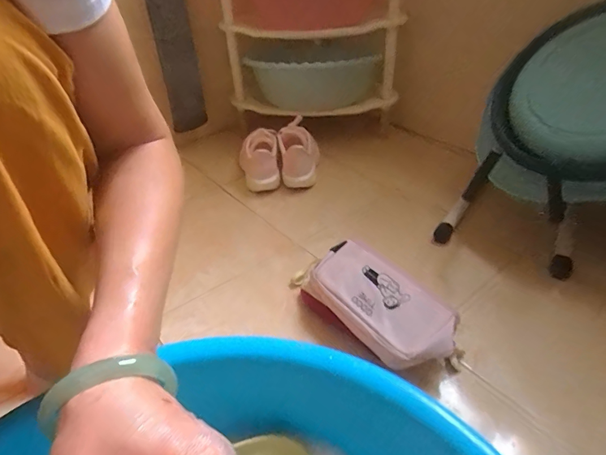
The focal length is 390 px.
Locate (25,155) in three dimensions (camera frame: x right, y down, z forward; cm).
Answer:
(-14.7, -3.8, 20.8)

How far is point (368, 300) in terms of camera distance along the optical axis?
21.87 inches

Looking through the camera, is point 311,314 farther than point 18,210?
Yes

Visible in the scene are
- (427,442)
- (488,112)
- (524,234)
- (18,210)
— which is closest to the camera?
(18,210)

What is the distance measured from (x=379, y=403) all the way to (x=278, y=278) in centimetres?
38.6

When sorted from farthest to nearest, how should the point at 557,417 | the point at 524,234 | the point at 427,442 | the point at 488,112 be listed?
the point at 488,112 > the point at 524,234 > the point at 557,417 > the point at 427,442

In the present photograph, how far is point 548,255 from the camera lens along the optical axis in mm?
664

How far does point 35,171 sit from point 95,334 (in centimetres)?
9.6

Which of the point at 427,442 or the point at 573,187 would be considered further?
the point at 573,187

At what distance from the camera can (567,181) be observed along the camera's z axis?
606mm

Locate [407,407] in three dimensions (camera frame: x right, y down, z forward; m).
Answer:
(0.084, 0.144, 0.313)

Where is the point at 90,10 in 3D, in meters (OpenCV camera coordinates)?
(-0.114, -0.117, 0.211)

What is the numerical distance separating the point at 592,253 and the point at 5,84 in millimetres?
863

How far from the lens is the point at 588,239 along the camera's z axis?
0.701 meters

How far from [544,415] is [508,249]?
32.0 centimetres

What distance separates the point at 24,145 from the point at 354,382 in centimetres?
28.9

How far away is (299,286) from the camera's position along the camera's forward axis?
0.654 m

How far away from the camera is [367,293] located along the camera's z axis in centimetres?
56.3

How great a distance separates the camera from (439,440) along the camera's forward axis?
0.301m

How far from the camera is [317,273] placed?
59.7 centimetres

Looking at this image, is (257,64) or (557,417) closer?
(557,417)

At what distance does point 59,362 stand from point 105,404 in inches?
7.08

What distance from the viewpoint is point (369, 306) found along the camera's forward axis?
21.65 inches
